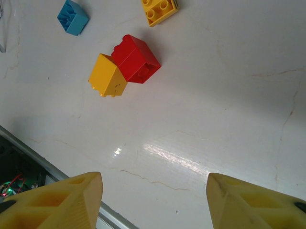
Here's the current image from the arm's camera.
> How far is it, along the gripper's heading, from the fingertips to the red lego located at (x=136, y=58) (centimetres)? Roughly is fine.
13
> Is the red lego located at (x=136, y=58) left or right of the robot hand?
left
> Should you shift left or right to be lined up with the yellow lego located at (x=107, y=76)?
left
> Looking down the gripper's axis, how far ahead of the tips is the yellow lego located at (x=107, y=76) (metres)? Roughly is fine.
0.14
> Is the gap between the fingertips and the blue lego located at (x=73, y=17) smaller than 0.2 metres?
no
